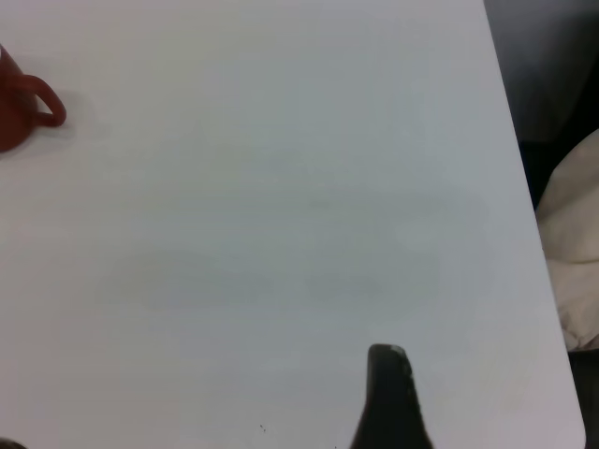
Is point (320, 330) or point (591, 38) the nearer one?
point (320, 330)
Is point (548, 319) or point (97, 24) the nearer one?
point (548, 319)
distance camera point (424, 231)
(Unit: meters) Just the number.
0.507
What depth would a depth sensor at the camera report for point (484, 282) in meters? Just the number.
0.483
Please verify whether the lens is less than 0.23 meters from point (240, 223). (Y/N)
N
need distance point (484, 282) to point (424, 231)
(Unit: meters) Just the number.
0.067
